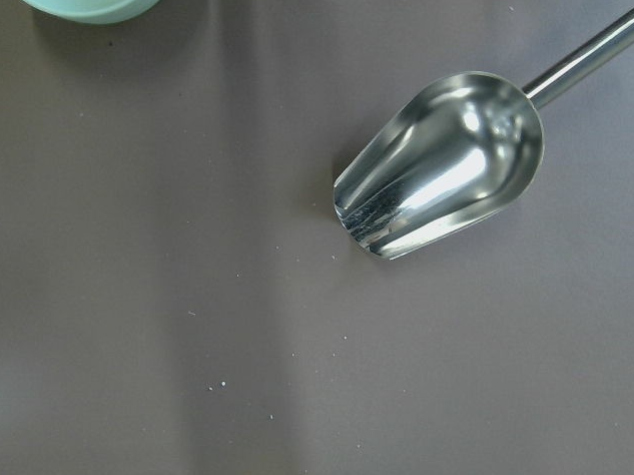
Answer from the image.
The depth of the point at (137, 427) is 36.7 centimetres.
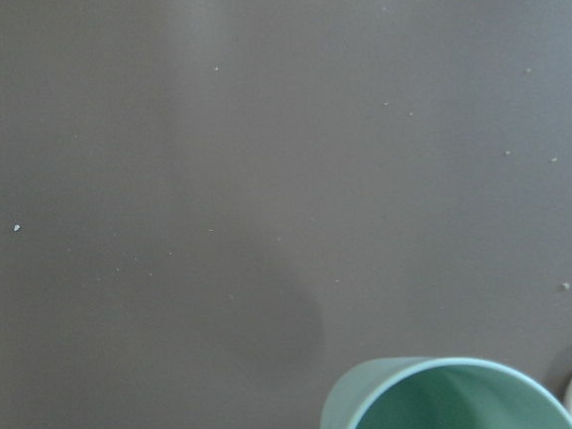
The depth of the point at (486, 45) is 29.9 centimetres.
